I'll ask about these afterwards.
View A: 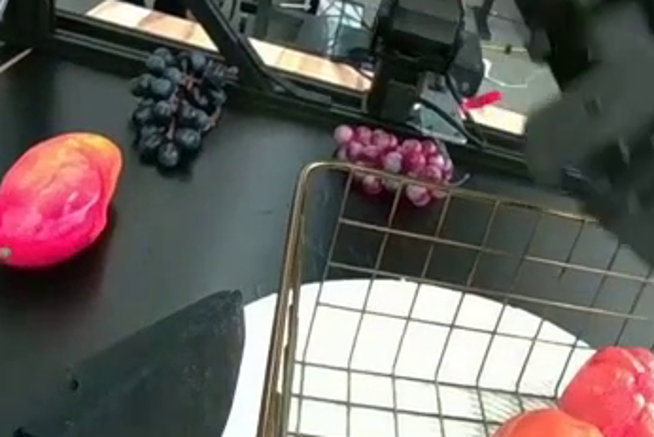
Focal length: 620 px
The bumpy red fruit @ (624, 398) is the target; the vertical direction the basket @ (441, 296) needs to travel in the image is down.
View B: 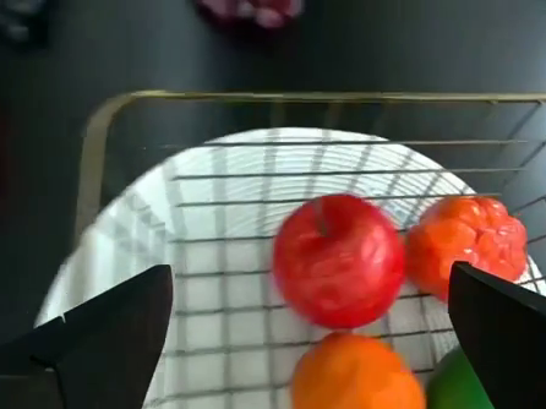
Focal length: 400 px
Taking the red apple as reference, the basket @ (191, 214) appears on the left side in the photo.
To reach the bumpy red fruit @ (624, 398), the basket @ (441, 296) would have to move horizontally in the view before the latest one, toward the right.
